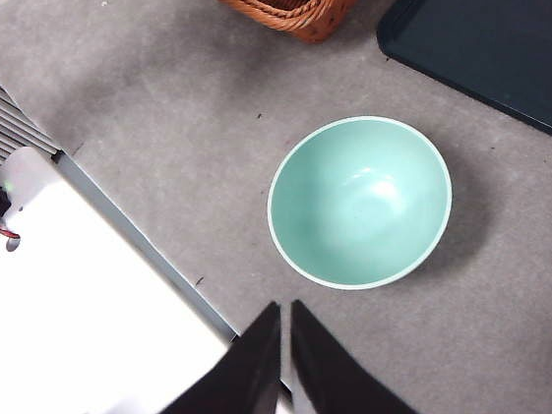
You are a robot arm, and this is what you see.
Weighing the bowl located at x=359, y=201 against the point at x=386, y=405 for camera distance, the nearer is the point at x=386, y=405.
Seen from the camera, the point at x=360, y=158 lies at a depth of 33.4 cm.
Measured point to point, the point at x=251, y=26 and the bowl located at x=359, y=201 are 22.8 cm apart.
Measured point to point, the point at x=388, y=348 and the point at x=389, y=243 are 7.3 cm apart.
